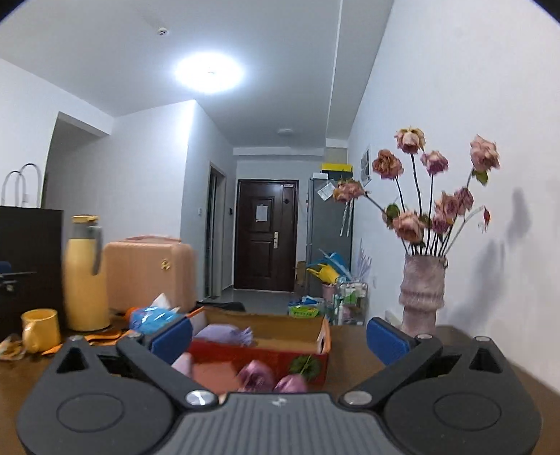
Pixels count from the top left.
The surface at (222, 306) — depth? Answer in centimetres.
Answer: 135.8 cm
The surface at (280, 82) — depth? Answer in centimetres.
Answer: 266.2 cm
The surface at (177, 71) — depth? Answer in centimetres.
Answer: 234.6 cm
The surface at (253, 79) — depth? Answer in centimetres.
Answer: 262.5 cm
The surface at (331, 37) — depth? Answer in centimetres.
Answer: 184.4 cm
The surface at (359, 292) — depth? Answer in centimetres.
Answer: 211.5 cm
